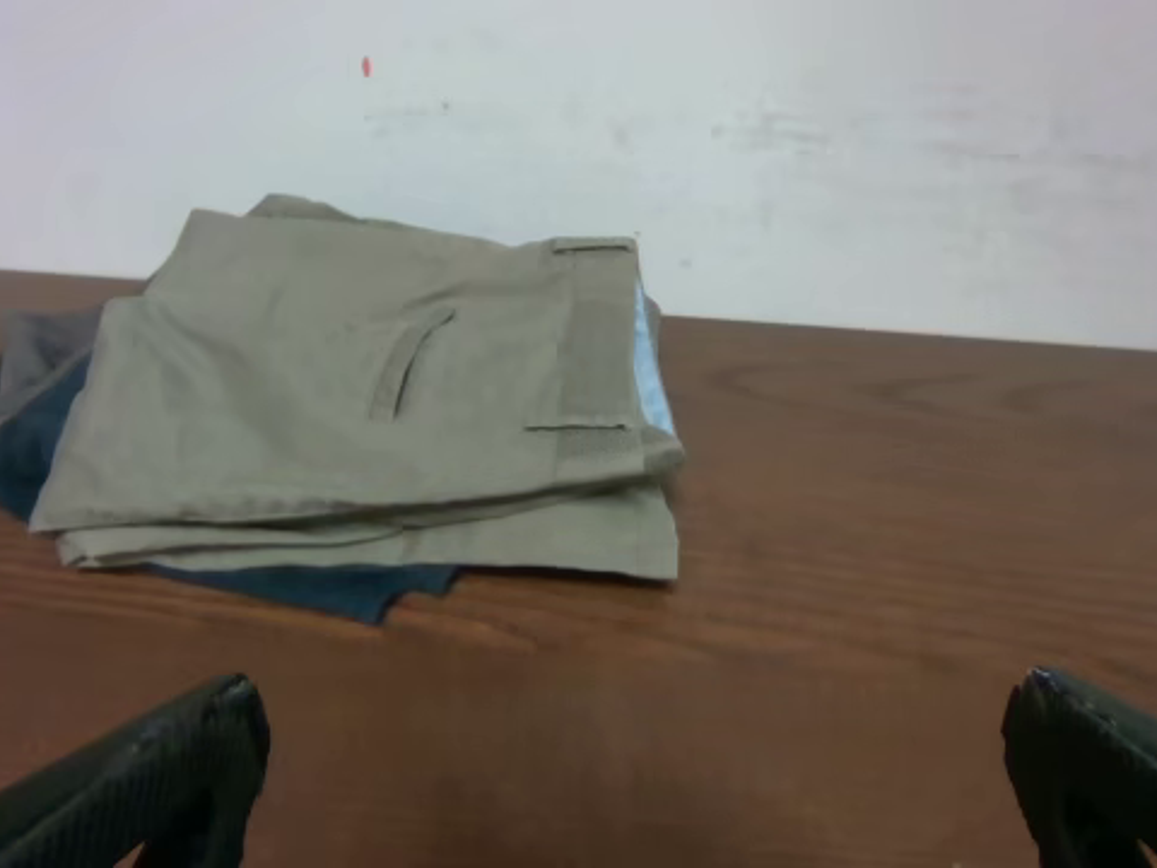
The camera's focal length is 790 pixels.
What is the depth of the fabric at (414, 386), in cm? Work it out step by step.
True size ≈ 26.7 cm
Opposite edges: (90, 380), (661, 392)
Size in pixels = √((661 − 90)² + (392 − 380)²) = 571 px
Depth = focal length × true size ÷ size in pixels = 790 × 26.7 ÷ 571 = 36.9 cm
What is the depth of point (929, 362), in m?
0.58
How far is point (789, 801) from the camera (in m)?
0.27
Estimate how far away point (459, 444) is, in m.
0.34
